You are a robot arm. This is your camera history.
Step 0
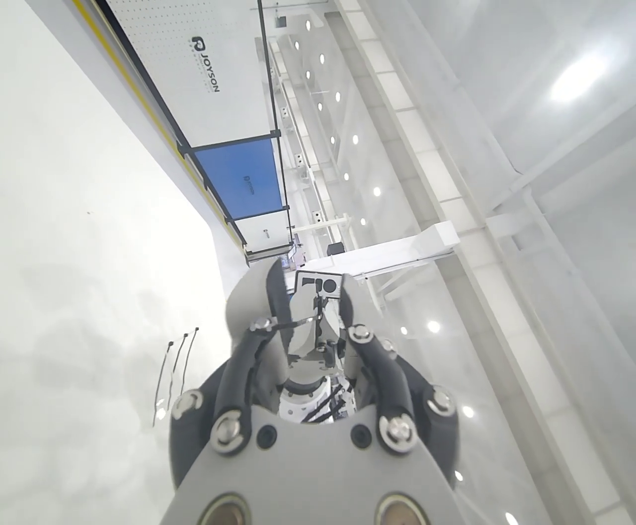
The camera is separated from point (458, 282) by three hundred twenty-six centimetres.
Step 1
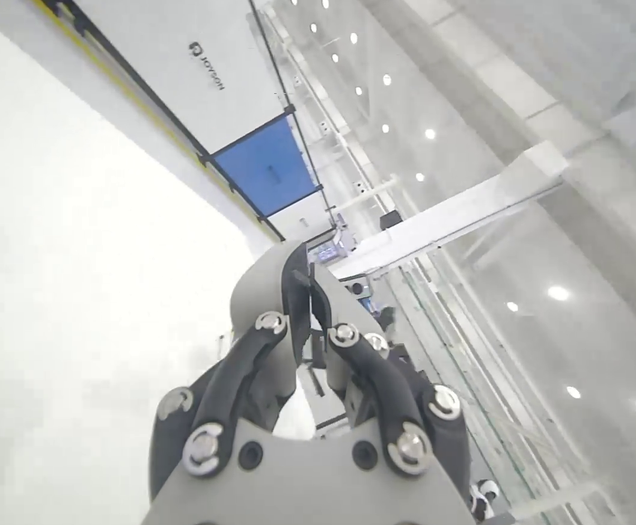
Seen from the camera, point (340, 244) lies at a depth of three hundred seventy-four centimetres.
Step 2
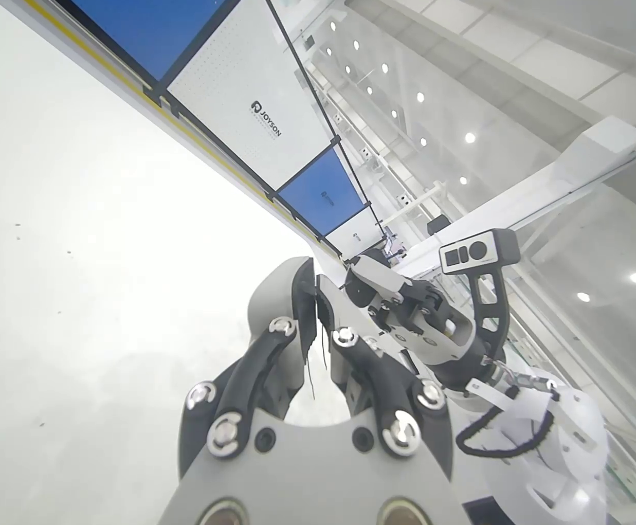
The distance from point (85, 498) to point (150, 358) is eight centimetres.
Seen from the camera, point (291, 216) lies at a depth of two hundred fifty-two centimetres.
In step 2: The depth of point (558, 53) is two hundred fifty-two centimetres.
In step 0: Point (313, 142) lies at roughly five hundred fifteen centimetres from the camera.
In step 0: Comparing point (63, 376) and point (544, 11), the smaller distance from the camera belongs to point (63, 376).
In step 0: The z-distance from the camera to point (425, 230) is three hundred ten centimetres.
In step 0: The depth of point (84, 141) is twenty-six centimetres.
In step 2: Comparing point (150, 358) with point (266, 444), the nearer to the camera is point (266, 444).
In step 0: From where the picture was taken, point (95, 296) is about twenty-three centimetres away.
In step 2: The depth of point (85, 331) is fourteen centimetres.
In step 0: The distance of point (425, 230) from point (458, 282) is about ninety-three centimetres.
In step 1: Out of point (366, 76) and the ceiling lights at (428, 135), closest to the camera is the ceiling lights at (428, 135).
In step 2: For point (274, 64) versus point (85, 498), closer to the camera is point (85, 498).
